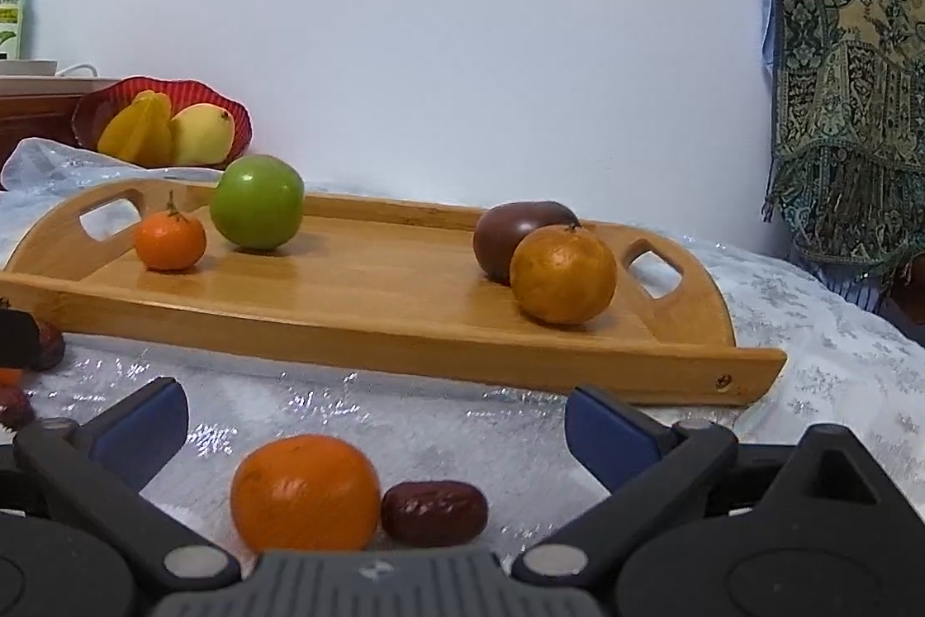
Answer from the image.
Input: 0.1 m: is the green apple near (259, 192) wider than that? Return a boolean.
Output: False
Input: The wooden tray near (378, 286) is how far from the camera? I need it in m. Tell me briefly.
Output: Estimated at 0.337 m.
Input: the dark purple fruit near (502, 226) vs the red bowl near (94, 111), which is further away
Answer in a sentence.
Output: The farther one is the red bowl.
